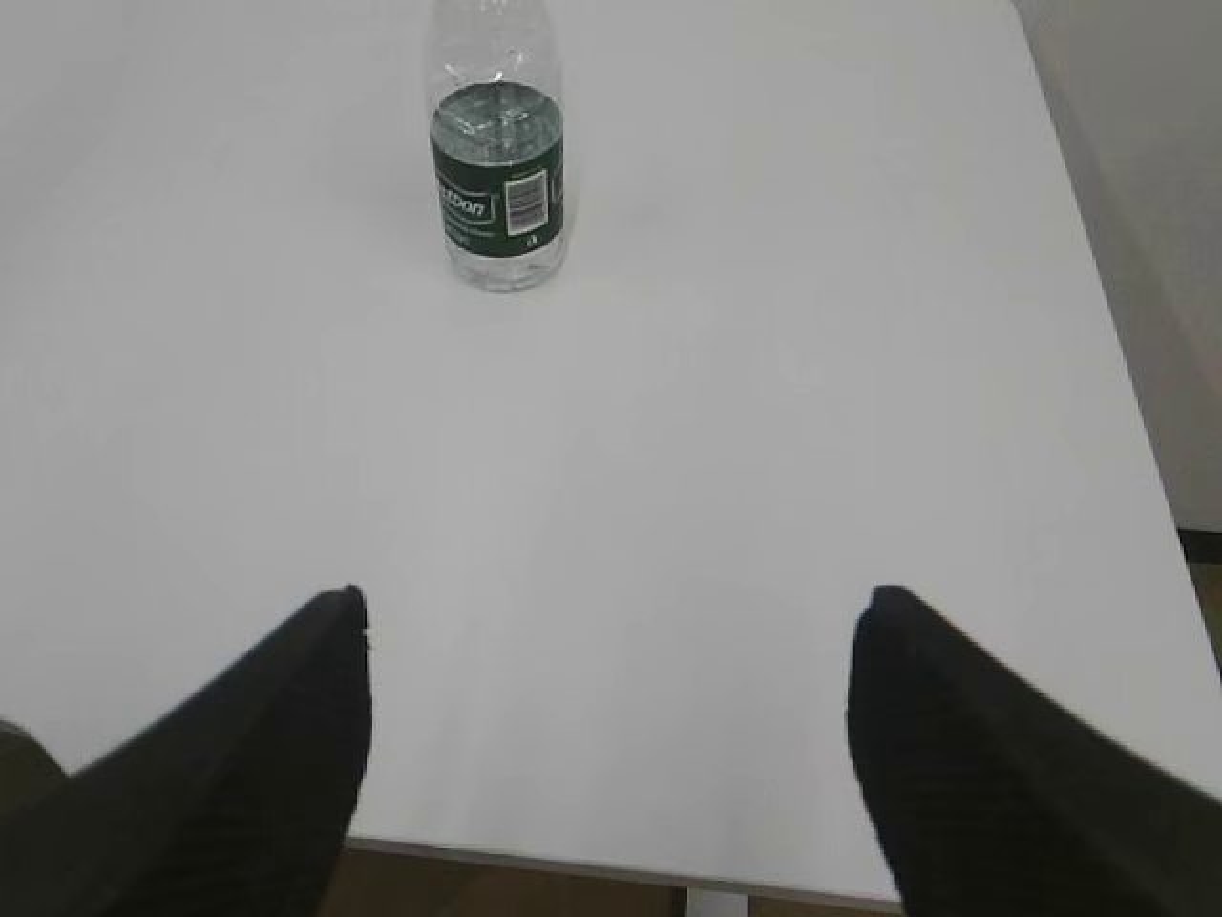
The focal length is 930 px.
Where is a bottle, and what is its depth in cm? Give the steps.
Position in the image: (489, 56)
Opposite edges: (433, 147), (562, 142)
Apparent size = √((562 − 433)² + (147 − 142)²) = 129 px
Physical size ≈ 5.7 cm
Depth = focal length × physical size / apparent size = 930 × 5.7 / 129 = 41.1 cm
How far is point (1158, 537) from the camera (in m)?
0.400
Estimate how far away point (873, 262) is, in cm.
49.7
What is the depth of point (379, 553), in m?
0.384
